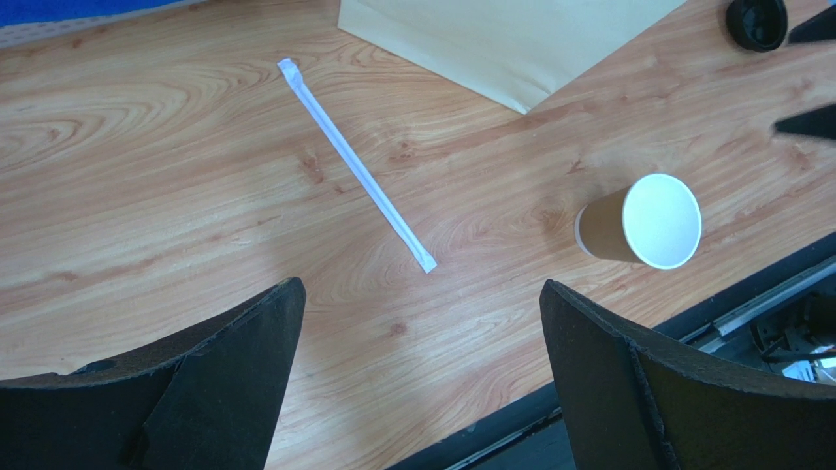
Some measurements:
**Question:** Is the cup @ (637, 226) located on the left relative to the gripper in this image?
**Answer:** no

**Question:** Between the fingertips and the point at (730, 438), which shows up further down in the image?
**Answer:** the point at (730, 438)

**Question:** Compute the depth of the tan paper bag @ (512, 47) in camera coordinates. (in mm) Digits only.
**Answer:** 359

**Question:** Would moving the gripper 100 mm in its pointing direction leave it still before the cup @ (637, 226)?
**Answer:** yes

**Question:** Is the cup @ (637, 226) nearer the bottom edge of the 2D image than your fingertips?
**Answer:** no

